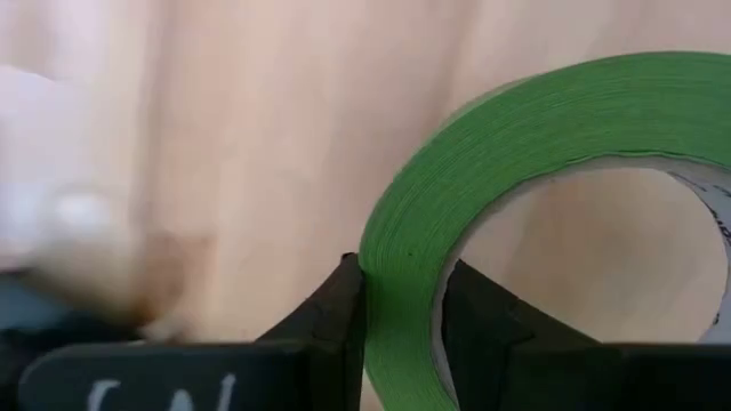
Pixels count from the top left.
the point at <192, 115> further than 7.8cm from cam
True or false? True
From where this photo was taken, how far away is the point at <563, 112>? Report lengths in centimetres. 8.0cm from the camera.
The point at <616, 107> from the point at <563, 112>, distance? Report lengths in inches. I'd say 0.4in.
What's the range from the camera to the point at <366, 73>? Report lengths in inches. 6.4in from the camera.
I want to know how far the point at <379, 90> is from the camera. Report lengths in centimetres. It's roughly 16.2cm from the lens.
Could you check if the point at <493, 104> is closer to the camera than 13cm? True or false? True
